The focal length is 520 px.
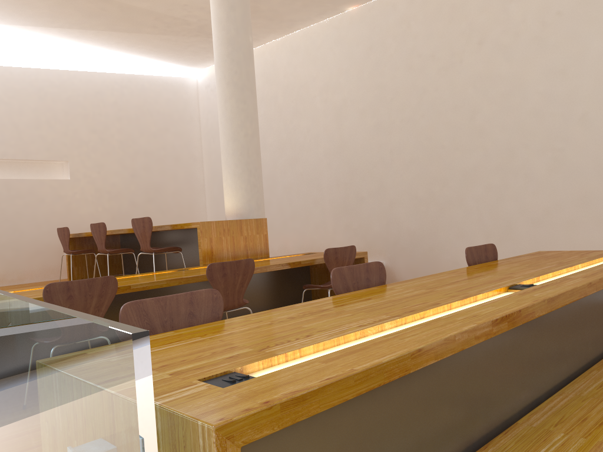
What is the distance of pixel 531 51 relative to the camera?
4896 millimetres

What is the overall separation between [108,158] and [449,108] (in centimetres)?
495

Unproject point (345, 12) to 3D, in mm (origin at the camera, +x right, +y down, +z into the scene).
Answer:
(544, -2656, 6479)

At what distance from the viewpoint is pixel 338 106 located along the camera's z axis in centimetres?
664

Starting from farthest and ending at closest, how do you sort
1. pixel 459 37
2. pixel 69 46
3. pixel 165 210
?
pixel 165 210
pixel 69 46
pixel 459 37

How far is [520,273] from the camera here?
2.40 metres

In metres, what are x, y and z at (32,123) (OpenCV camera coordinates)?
(-3.62, -1.38, 7.02)

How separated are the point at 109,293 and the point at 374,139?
13.7 feet

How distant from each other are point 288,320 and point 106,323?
87 cm

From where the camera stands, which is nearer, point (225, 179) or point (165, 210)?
point (225, 179)

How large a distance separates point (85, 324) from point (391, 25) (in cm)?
586

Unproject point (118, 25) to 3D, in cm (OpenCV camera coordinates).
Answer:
(-232, -254, 662)

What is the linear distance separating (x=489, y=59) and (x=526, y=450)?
465cm

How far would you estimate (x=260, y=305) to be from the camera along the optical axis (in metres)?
4.86

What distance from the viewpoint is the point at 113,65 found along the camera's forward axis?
7.99 metres

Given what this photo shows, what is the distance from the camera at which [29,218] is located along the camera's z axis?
22.8 feet

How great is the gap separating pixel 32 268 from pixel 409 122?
205 inches

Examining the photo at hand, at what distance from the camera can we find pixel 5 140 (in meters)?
6.79

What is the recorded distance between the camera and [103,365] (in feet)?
2.66

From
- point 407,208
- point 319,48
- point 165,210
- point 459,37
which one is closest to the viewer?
point 459,37

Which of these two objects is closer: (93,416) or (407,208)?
(93,416)

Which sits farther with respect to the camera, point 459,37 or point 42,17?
point 42,17

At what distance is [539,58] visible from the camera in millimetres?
4845
